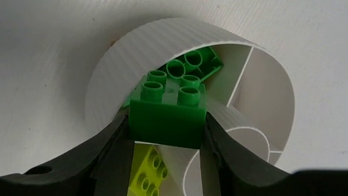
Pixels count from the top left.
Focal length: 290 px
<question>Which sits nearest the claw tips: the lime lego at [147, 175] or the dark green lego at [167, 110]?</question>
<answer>The dark green lego</answer>
